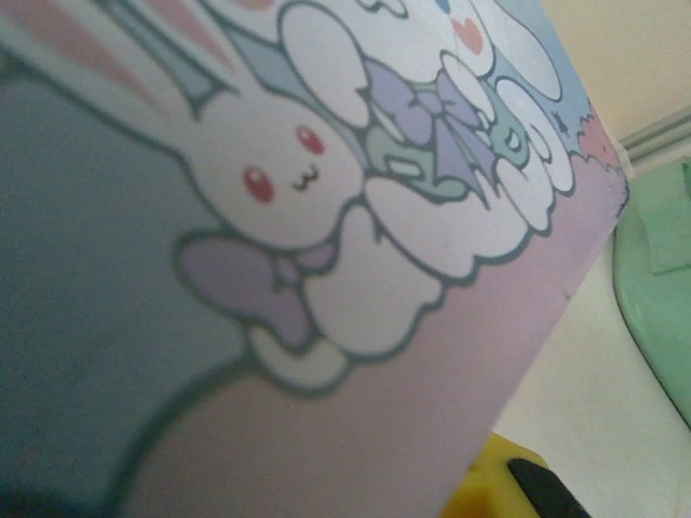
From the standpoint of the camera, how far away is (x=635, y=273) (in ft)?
1.027

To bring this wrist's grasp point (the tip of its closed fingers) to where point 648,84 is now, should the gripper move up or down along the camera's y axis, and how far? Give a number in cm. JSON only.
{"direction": "up", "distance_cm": 24.8}

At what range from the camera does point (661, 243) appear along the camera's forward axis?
1.027ft

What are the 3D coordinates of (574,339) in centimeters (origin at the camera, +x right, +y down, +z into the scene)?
(12.7, 4.5, 23.5)

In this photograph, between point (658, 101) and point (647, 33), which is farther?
point (658, 101)

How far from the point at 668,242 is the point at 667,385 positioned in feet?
0.344

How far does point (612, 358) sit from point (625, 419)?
37 mm

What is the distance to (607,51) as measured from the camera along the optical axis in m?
0.472

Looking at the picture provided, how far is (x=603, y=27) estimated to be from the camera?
44.5cm

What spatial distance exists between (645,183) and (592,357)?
0.239 metres

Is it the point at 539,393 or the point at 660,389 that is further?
the point at 660,389

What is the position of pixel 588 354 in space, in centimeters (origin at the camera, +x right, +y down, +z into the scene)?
(13.9, 5.5, 24.1)

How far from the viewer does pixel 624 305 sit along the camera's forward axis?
0.307 metres

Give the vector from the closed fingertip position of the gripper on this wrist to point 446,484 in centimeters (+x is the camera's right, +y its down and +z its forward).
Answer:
(1.2, -0.4, -3.6)

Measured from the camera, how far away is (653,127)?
1.896 feet

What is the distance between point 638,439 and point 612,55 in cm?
42.8

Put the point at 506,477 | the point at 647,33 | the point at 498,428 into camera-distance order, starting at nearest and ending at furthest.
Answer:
the point at 506,477 → the point at 498,428 → the point at 647,33

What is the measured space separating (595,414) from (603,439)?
12 mm

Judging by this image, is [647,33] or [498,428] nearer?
[498,428]

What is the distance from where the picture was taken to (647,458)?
0.245m

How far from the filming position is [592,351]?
245 mm

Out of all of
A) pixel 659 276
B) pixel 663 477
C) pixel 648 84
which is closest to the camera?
pixel 663 477

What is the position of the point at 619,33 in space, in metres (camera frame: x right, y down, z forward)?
(0.295, -0.242, 0.454)

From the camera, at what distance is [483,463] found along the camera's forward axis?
60 millimetres

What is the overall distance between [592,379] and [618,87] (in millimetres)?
443

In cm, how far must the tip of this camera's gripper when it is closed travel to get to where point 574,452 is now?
15.1

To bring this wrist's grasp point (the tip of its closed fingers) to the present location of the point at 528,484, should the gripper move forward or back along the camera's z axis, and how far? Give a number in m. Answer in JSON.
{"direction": "back", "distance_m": 0.036}
